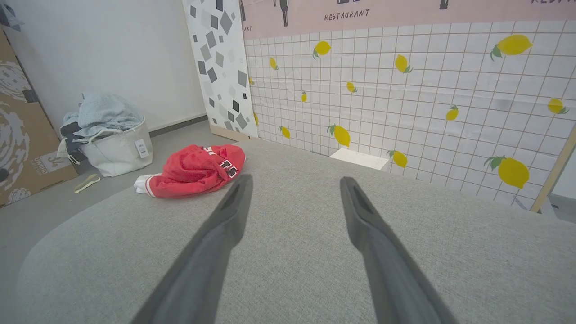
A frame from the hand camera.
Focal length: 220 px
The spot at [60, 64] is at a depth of 133.5 centimetres.
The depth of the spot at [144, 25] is 158.6 centimetres.
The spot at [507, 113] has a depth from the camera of 61.3 centimetres.
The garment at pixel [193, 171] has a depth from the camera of 37.2 centimetres.
